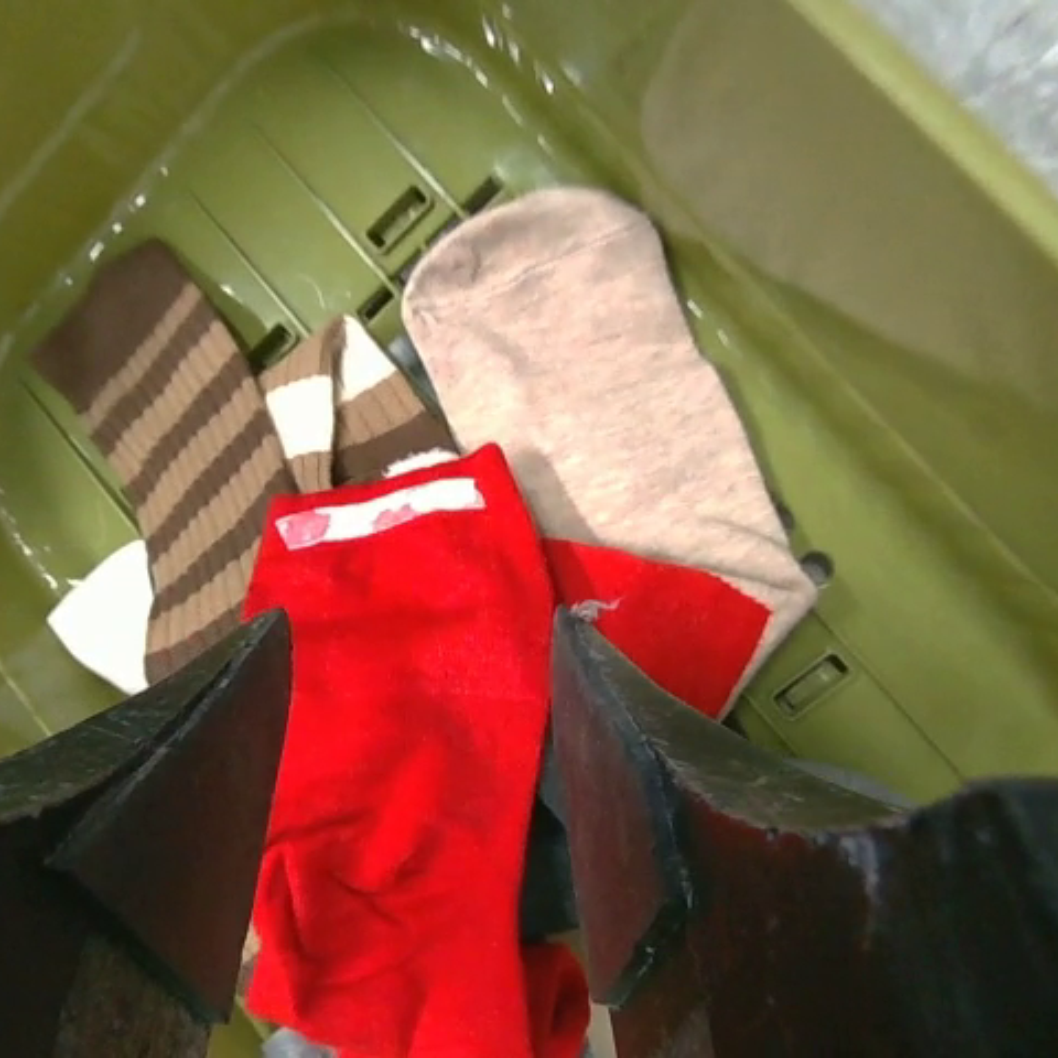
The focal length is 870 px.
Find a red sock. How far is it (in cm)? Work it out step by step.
Position in the image: (682, 622)
Edges: (542, 544), (746, 667)
Size in pixels = sqrt((746 - 542)^2 + (667 - 544)^2) = 238 px
True size ≈ 6.3 cm
Depth = focal length * true size / size in pixels = 870 * 6.3 / 238 = 23.0 cm
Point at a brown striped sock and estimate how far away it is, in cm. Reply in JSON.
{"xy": [153, 373], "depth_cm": 29.4}
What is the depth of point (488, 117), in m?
0.272
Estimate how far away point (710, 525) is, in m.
0.241
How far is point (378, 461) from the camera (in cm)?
25.8
